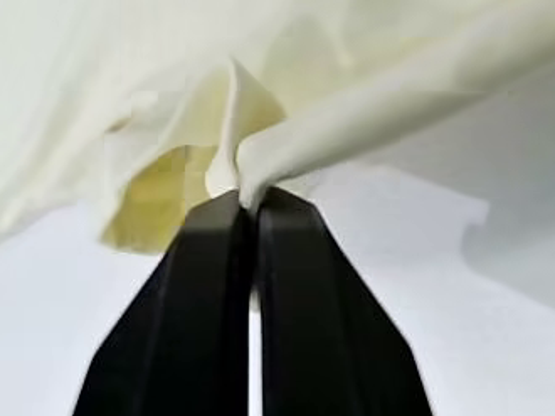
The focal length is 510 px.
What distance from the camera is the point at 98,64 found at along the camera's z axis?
225 mm

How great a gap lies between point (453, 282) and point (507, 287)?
0.046 feet

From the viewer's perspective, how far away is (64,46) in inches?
9.34

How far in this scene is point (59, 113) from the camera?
0.246 m

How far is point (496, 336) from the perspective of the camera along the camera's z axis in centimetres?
13.7

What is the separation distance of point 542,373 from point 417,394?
91 mm

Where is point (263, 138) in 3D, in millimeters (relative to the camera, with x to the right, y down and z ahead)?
(-3, -13, 93)

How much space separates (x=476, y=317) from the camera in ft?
0.456

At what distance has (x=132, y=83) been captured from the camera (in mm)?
212

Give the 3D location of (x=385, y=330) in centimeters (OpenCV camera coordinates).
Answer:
(1.4, 1.6, 6.5)

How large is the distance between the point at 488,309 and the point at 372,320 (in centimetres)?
8.5

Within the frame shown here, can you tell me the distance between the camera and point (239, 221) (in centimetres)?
8.2

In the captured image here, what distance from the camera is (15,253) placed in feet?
0.946

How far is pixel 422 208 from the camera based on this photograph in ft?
0.469

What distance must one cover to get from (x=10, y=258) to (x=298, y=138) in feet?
0.839

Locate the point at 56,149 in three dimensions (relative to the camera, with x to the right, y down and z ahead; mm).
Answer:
(-108, -29, 251)
